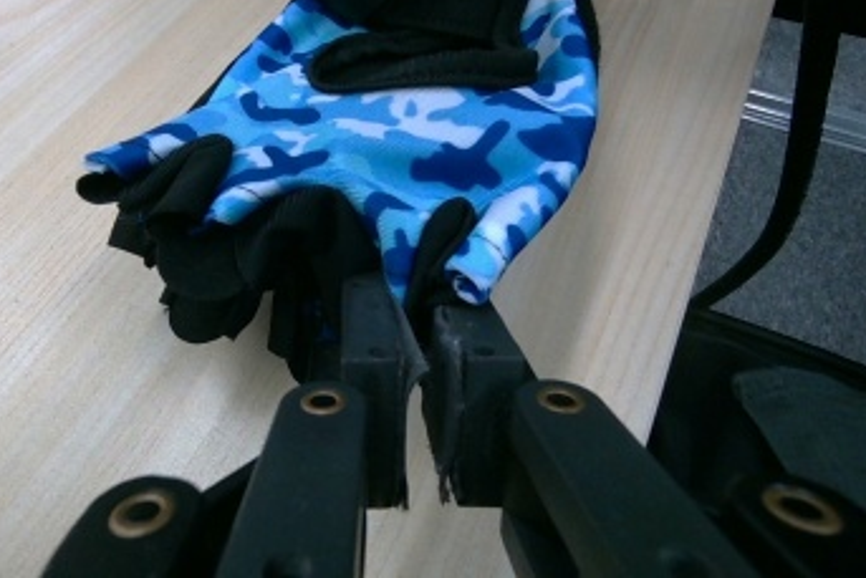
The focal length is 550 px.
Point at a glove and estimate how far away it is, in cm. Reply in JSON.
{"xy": [387, 109], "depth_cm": 8.9}
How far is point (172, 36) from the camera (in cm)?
19.9
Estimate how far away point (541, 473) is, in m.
0.060
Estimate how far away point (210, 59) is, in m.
0.192
